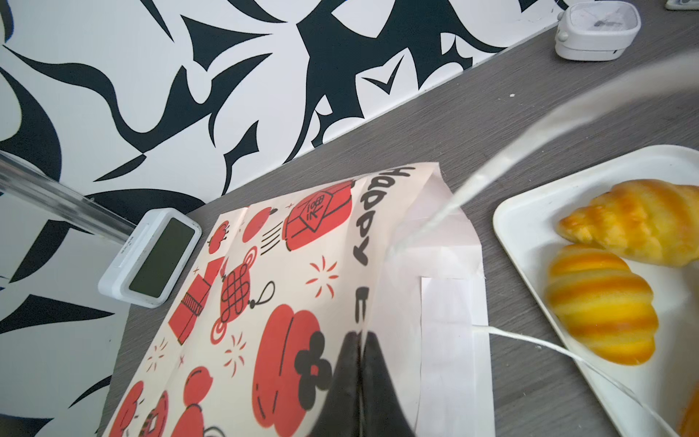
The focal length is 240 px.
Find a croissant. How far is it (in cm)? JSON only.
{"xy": [598, 296], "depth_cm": 19.4}
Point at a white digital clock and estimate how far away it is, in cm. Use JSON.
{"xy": [139, 278], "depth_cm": 34.9}
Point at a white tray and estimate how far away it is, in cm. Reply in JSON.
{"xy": [540, 246], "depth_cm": 26.4}
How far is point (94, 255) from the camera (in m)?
0.448
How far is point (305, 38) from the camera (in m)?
0.383
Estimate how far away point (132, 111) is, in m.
0.377
